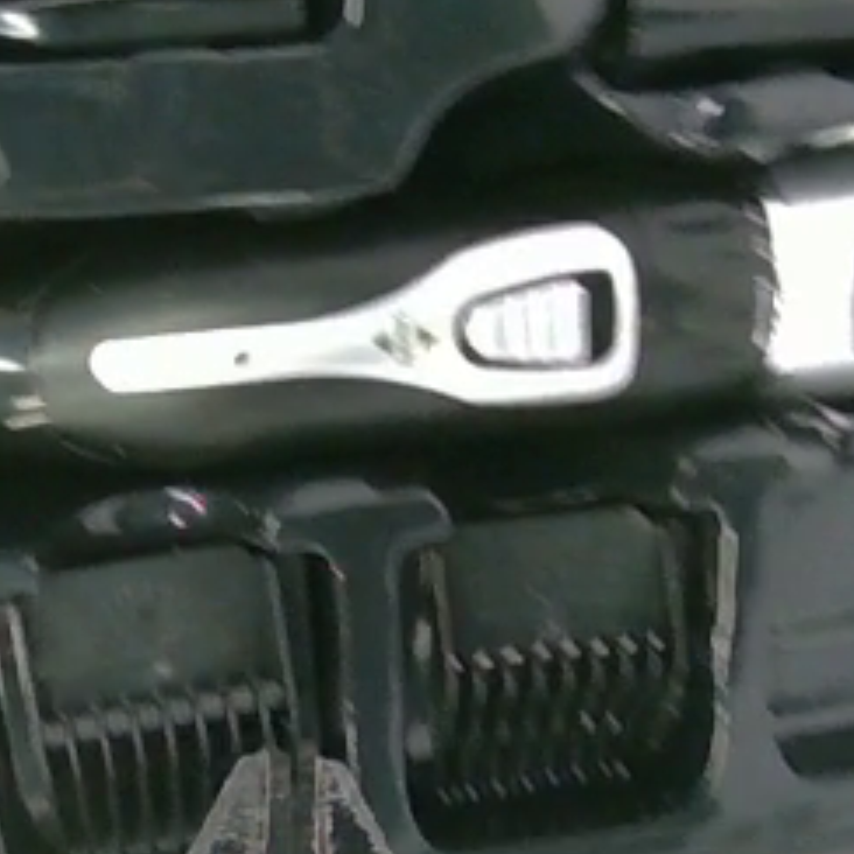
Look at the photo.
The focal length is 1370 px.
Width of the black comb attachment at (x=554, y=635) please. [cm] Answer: 4.8 cm
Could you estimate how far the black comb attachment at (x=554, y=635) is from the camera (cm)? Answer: 21.2 cm
